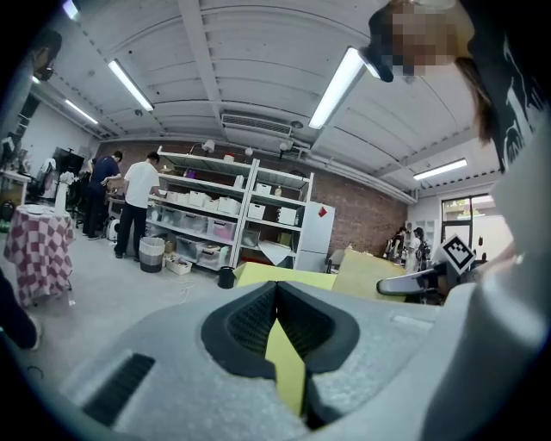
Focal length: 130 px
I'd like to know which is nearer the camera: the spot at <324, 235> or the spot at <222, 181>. The spot at <324, 235>.
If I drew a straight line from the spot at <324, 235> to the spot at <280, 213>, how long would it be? 0.86 m.
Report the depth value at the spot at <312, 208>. 2.16 m.
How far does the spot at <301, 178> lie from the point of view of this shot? 2.14 m.
